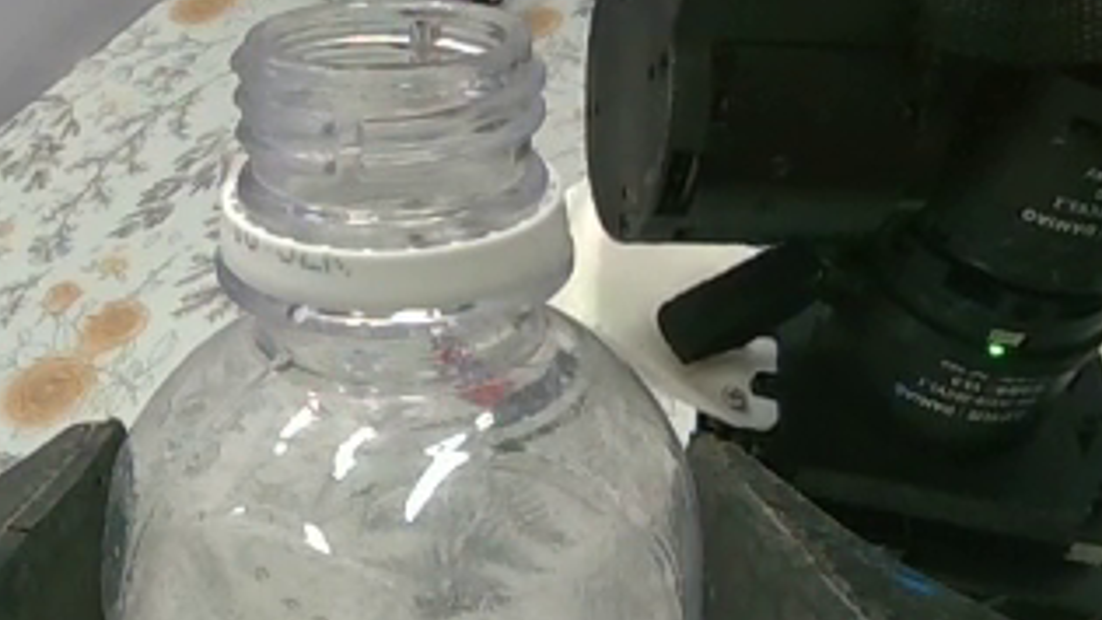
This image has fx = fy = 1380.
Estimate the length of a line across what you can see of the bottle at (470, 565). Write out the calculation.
Physical size ≈ 5.5 cm
Opposite edges: (110, 565), (697, 565)
Apparent size = 697 - 110 = 587 px
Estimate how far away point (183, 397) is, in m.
0.128
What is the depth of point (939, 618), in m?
0.094
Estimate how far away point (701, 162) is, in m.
0.241
